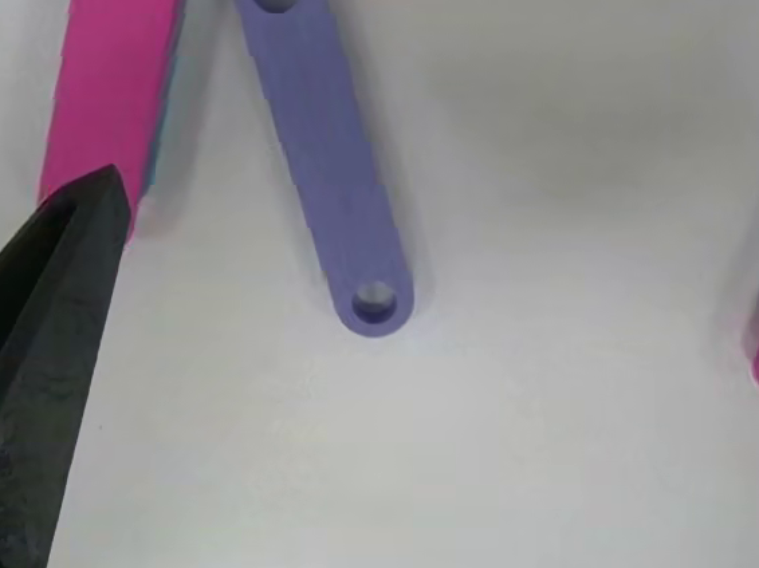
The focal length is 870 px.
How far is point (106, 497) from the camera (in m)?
0.21
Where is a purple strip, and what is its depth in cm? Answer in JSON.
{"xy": [322, 138], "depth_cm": 18.5}
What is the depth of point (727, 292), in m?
0.20
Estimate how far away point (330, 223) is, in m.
0.19
